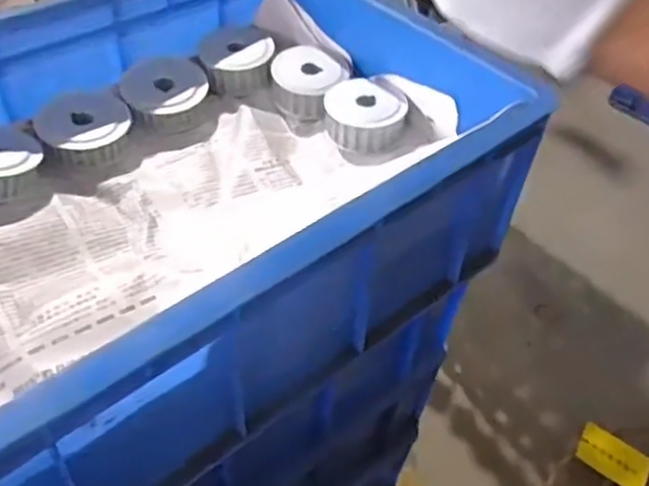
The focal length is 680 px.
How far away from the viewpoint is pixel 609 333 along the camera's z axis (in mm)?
1040

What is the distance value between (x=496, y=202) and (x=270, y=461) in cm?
25.1

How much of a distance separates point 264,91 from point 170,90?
0.242 feet

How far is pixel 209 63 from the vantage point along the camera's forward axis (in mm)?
529

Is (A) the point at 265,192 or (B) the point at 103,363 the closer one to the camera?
(B) the point at 103,363

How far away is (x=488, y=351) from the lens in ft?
3.250

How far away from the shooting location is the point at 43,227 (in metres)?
0.428

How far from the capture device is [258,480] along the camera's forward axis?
50.0cm

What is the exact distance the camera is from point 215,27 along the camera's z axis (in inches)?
21.55

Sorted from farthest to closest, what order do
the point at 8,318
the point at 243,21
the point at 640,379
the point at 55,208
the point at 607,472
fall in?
the point at 640,379
the point at 607,472
the point at 243,21
the point at 55,208
the point at 8,318

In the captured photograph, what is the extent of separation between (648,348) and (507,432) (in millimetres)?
276

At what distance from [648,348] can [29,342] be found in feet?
3.007

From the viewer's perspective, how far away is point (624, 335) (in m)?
1.029

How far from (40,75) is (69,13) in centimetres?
4.8

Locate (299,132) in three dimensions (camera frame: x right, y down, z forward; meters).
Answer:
(-0.019, -0.085, 0.518)

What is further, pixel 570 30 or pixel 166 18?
pixel 166 18

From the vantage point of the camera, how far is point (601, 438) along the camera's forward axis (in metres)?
0.865

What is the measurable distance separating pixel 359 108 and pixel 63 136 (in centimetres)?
20.9

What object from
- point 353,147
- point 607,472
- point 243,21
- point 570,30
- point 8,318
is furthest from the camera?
point 607,472

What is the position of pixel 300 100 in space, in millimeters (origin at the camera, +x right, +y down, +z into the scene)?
(-18, -108, 518)

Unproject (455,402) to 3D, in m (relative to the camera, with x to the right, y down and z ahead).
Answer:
(0.177, 0.216, 0.926)

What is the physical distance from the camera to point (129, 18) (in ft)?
1.652
